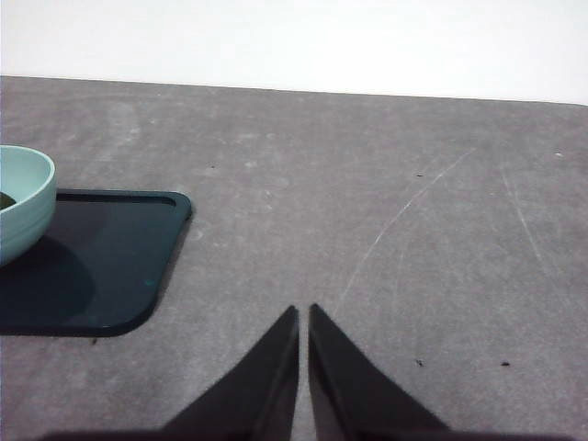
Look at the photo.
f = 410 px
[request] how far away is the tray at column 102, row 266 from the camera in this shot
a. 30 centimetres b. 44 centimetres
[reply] a
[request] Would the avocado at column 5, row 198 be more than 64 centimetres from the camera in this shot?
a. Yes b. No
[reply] b
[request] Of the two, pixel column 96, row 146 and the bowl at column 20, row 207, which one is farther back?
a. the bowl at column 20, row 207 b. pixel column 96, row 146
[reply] b
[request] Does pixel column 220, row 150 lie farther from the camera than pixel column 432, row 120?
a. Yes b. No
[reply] b
